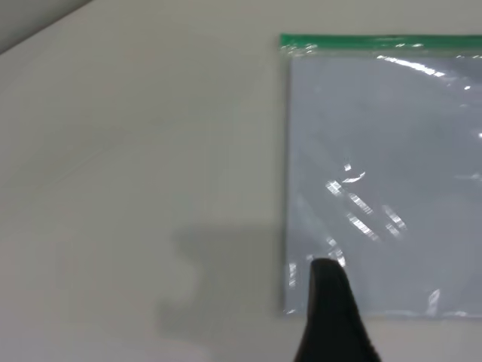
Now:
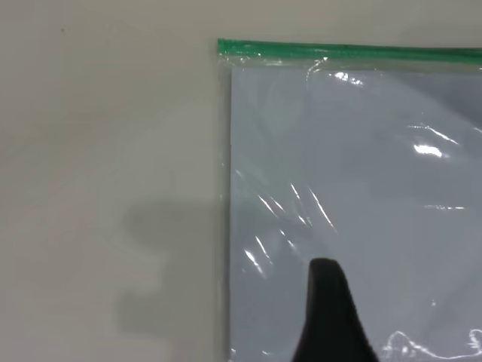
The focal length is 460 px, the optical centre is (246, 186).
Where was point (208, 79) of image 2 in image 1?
[271, 72]
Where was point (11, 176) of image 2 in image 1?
[108, 156]
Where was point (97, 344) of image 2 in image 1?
[179, 298]
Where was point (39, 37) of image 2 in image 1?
[130, 41]
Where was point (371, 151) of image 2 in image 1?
[420, 132]
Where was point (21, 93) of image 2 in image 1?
[116, 88]
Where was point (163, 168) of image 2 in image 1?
[232, 149]
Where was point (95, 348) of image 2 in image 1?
[177, 301]
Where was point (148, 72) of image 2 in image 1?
[220, 67]
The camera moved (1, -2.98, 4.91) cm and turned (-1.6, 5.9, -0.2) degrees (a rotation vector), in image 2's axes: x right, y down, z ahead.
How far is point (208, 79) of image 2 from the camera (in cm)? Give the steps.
Match in image 1: (271, 72)
Lens distortion: small
With the camera's turn undone = (271, 72) rotated by (1.6, -5.9, 0.2) degrees = (224, 58)
Disparity in y = 58 - 79 = -21 px
Pixels from centre = 58 - 186 = -128 px
Depth = (focal length * move down - pixels from centre * move ahead) / disparity = (460 * (-2.98) - (-128) * 4.91) / (-21) = (-1370.8 - (-628.48)) / (-21) = -742.32 / (-21) = 35.3 cm
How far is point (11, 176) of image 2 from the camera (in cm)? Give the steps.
Match in image 1: (108, 156)
Lens distortion: small
With the camera's turn undone = (108, 156) rotated by (1.6, -5.9, 0.2) degrees = (54, 141)
Disparity in x = 54 - 11 = 43 px
Pixels from centre = 54 - 246 = -192 px
Depth = (focal length * move right - pixels from centre * move ahead) / disparity = (460 * 1 - (-192) * 4.91) / 43 = (460 - (-942.72)) / 43 = 1402.72 / 43 = 32.6 cm
